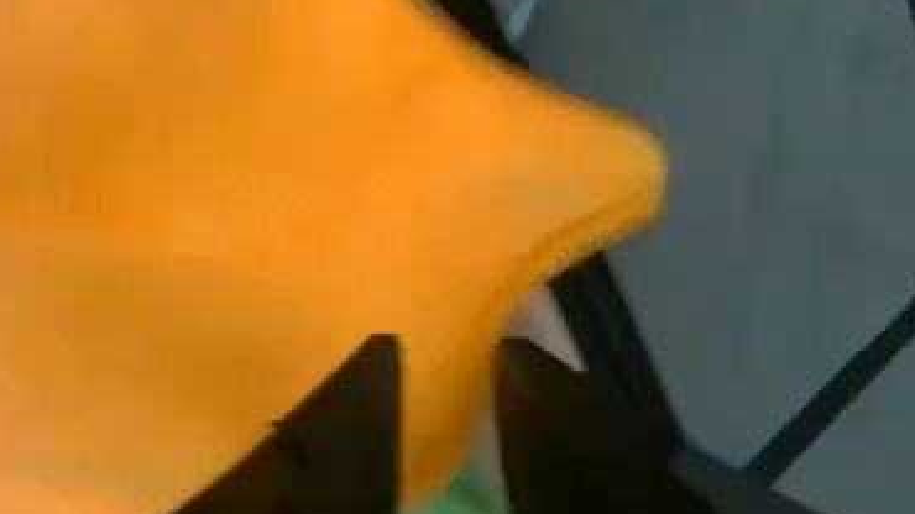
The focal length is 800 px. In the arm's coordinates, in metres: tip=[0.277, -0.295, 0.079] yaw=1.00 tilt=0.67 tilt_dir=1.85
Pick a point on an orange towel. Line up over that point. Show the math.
Orange towel: at (28, 149)
Going straight down, the gripper lands at: (299, 360)
Offset right in the picture: about -0.051 m
Offset up in the picture: about 0.037 m
Picture right, in the arm's axes = (cos(yaw), sin(yaw)) = (cos(1.00), sin(1.00)) = (0.540, 0.841)
Picture up, in the arm's axes = (-sin(yaw), cos(yaw)) = (-0.841, 0.540)
Move = offset right * picture right + offset up * picture up = -0.051 * (0.540, 0.841) + 0.037 * (-0.841, 0.540) = (-0.059, -0.023) m
New position = tip + move = (0.277, -0.295) + (-0.059, -0.023) = (0.218, -0.318) m
Length of the move = sqrt((-0.059)^2 + (-0.023)^2) = 0.063 m
Lined up before moving (within 0.02 m)? 0.063 >= 0.02, so no
